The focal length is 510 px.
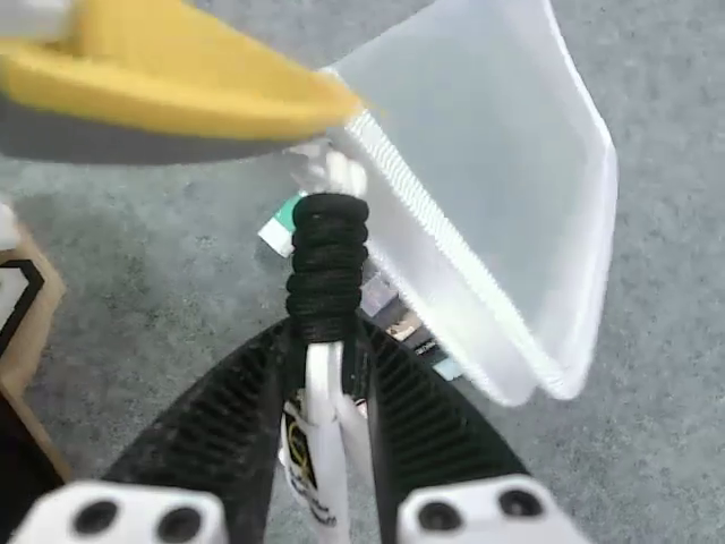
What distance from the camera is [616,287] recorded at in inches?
12.40

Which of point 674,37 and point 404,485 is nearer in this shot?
point 404,485

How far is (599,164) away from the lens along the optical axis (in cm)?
30.7

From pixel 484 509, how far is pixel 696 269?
31.6cm

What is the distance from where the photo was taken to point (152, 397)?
285mm

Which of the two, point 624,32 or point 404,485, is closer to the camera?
point 404,485

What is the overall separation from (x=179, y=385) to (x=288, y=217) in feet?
0.370

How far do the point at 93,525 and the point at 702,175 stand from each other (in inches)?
14.27

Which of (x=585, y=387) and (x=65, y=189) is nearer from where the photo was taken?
(x=65, y=189)

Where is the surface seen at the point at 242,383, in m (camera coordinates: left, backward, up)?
(0.024, -0.107, -0.024)

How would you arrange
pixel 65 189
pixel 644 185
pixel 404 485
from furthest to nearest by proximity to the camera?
1. pixel 644 185
2. pixel 65 189
3. pixel 404 485

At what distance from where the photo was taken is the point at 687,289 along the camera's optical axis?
32.1 centimetres

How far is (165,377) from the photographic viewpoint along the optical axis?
28.5cm

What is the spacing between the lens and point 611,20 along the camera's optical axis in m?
0.302

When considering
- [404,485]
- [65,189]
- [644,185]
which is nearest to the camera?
[404,485]

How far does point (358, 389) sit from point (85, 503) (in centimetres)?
6.4

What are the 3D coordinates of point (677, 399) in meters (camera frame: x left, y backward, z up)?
(-0.204, -0.326, -0.084)

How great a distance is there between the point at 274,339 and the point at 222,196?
0.176 m

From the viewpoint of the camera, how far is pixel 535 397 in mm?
314

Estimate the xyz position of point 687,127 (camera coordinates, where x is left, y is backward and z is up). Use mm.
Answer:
(-201, -313, 84)

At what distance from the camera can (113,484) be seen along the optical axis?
0.076m

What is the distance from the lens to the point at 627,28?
0.995 feet

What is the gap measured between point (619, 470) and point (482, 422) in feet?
0.941
